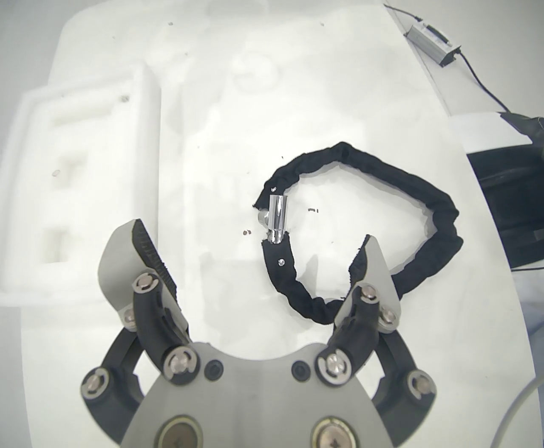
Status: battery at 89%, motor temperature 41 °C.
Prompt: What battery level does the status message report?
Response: The battery level is reported as 89%.

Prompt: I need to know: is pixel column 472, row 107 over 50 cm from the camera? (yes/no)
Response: Yes.

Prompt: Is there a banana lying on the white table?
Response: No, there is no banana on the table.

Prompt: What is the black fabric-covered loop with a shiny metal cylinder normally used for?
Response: Locking up a bicycle or similar

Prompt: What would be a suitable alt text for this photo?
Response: An open two-fingered gripper reaches toward a black fabric-covered chain lock on a white table.

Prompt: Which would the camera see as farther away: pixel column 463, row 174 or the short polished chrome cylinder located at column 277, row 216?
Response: I'd go with pixel column 463, row 174.

